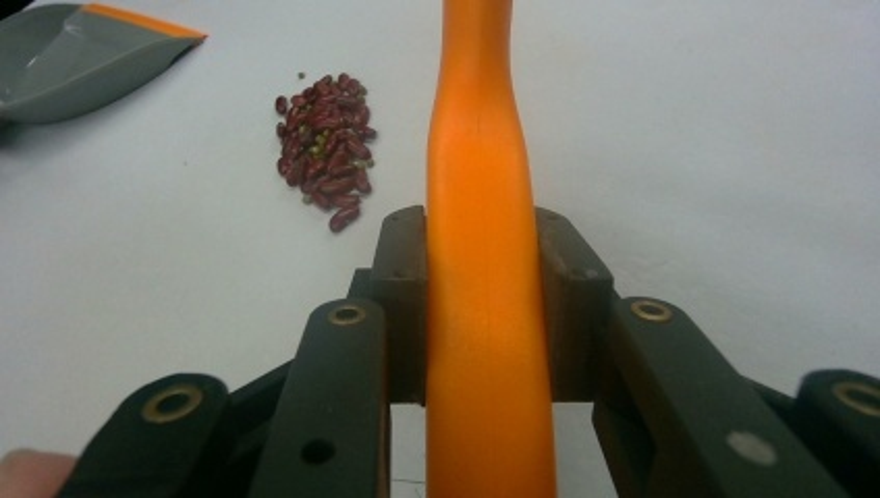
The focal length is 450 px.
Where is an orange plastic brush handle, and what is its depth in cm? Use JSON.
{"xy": [490, 418], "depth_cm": 7.1}
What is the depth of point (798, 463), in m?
0.045
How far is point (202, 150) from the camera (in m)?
0.282
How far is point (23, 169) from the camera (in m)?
0.315
